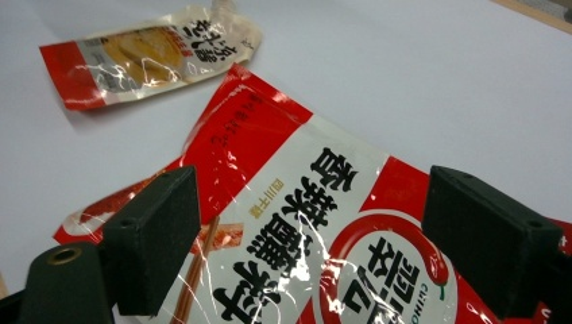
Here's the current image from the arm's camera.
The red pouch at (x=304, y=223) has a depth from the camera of 15.5 centimetres.
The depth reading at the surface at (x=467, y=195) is 7.7 centimetres.
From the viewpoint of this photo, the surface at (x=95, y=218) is 13.5 centimetres away.
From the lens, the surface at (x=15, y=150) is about 17.6 centimetres away.
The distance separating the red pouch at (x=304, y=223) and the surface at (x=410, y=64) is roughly 18.7 centimetres.
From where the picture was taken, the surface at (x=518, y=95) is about 24.3 centimetres away.
